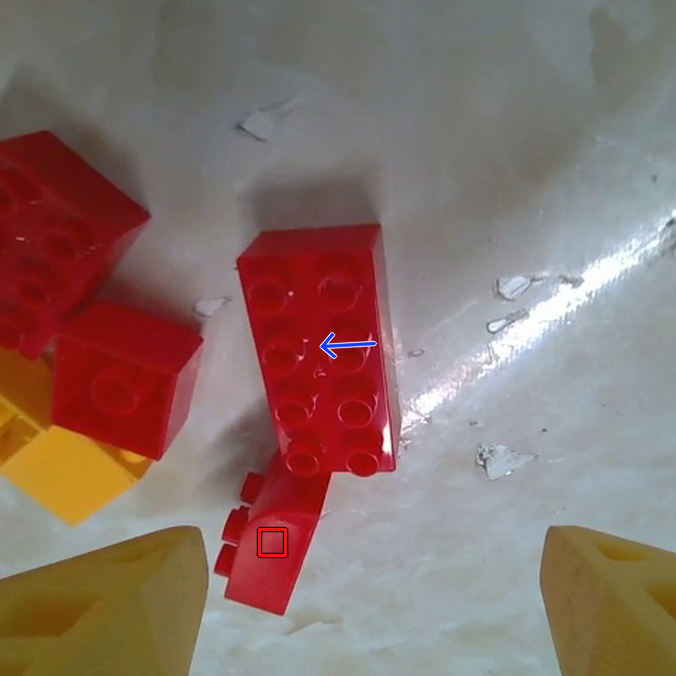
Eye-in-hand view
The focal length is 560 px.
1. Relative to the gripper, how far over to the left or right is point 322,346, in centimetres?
left by 1.2 cm
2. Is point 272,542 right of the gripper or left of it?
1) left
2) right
1)
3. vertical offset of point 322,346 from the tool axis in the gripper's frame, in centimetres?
up by 1.4 cm
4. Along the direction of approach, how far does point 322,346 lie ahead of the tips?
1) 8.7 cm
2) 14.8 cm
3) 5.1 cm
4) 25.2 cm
3)
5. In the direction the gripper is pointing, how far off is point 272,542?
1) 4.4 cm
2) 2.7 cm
1)
